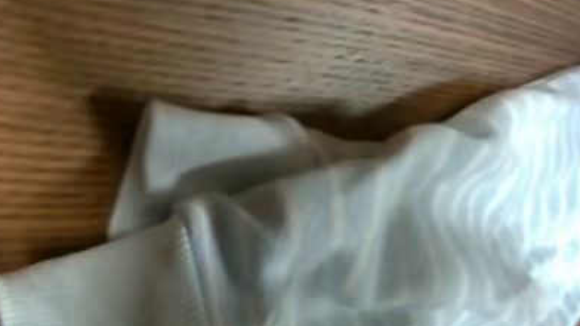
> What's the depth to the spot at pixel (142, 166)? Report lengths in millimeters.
88 millimetres.
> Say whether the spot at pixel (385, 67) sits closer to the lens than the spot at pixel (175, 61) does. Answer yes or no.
No.
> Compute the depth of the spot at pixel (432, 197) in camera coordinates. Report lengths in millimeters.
137 millimetres.
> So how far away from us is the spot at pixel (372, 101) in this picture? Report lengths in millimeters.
123 millimetres.
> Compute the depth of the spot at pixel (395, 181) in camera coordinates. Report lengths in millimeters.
124 millimetres.
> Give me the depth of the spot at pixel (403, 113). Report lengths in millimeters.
132 millimetres.
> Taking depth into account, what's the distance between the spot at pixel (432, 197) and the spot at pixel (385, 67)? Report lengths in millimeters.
39 millimetres.
